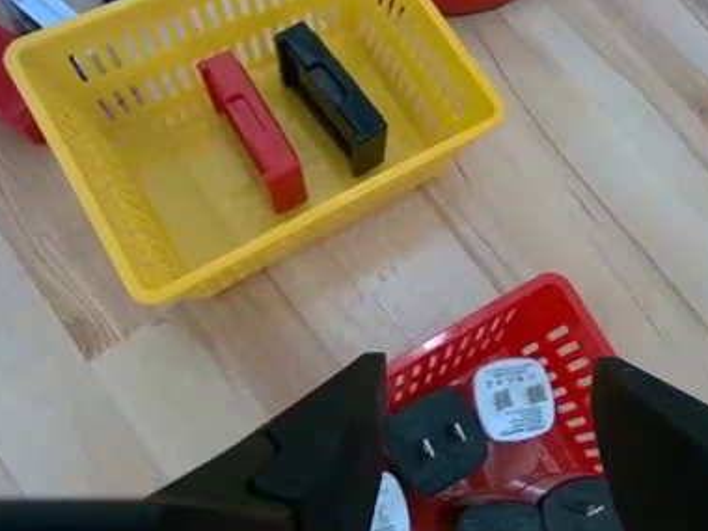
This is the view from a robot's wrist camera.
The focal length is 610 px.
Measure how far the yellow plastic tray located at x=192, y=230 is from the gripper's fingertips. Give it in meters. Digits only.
0.196
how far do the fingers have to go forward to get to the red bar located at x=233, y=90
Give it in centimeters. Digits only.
16.2
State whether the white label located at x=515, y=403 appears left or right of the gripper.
right
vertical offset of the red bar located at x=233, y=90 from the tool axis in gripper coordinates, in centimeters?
up: 4.1
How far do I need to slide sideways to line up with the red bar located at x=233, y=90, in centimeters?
left: 9.4
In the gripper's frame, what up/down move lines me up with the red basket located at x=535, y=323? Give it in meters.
down: 0.043
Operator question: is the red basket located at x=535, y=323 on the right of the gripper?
yes
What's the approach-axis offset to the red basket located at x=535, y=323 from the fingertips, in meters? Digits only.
0.118
